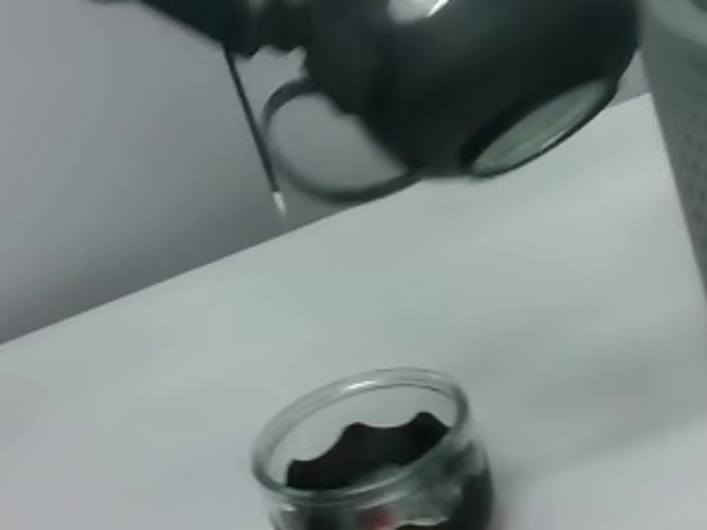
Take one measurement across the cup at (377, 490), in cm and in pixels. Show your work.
Real size ≈ 7.4 cm
Edges: (274, 525), (485, 455)
Apparent size = √((485 − 274)² + (525 − 455)²) = 222 px
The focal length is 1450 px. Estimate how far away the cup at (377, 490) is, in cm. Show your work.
Distance = focal length × real size / apparent size = 1450 × 7.4 / 222 = 48.3 cm
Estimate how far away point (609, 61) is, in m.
0.386
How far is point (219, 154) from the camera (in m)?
0.833
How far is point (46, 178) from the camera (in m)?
0.812
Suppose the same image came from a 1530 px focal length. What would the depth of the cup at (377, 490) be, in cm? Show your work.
Distance = focal length × real size / apparent size = 1530 × 7.4 / 222 = 51.0 cm
